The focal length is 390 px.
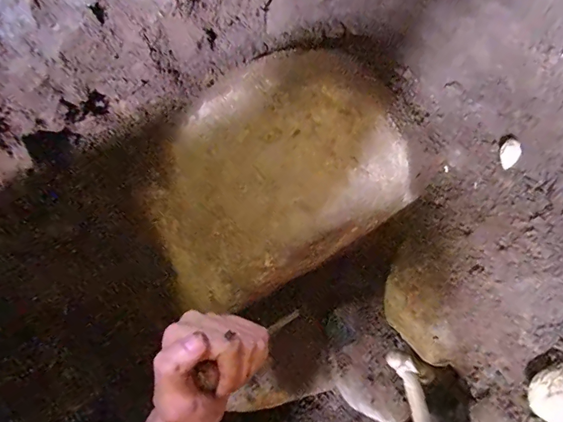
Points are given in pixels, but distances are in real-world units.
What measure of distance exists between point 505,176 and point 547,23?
0.151m

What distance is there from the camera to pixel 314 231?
351mm

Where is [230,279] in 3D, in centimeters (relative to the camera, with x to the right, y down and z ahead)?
(-5.2, 7.1, 41.0)

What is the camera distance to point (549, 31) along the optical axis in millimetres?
333

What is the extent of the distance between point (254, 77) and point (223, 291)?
0.740ft

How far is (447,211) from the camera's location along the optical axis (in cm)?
41.3

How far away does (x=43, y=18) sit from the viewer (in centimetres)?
34.4

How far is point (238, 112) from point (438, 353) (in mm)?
312

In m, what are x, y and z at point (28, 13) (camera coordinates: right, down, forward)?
(-0.216, -0.169, 0.336)

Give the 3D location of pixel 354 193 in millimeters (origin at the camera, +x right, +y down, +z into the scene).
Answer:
(65, -16, 340)

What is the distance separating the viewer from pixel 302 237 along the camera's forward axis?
35.3 cm

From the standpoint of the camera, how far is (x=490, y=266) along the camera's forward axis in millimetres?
377

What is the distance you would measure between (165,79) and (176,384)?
0.333 meters

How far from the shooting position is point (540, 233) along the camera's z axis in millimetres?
382

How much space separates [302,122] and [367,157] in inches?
2.54

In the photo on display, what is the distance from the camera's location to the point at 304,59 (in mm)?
376

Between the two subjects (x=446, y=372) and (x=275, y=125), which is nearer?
(x=275, y=125)

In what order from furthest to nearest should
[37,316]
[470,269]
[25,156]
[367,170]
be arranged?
[37,316], [25,156], [470,269], [367,170]

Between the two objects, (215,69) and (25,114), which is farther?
(215,69)

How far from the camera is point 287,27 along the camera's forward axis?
0.444 metres

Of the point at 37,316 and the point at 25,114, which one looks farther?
the point at 37,316

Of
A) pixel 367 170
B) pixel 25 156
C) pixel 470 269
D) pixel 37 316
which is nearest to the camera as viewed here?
pixel 367 170
